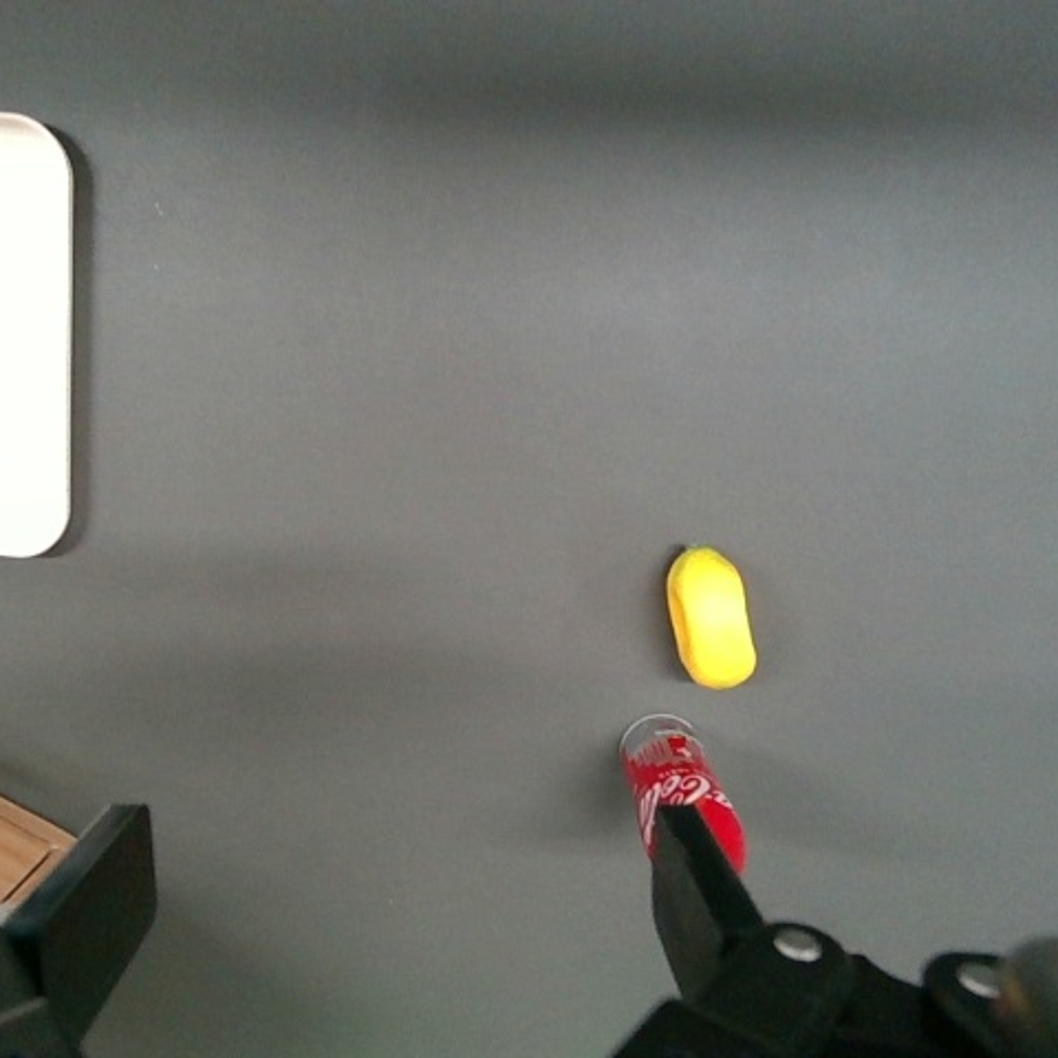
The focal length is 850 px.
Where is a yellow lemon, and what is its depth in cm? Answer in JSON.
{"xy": [704, 583], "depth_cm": 48.5}
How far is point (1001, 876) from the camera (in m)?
0.56
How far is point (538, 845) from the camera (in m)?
0.57
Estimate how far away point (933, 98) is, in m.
0.46
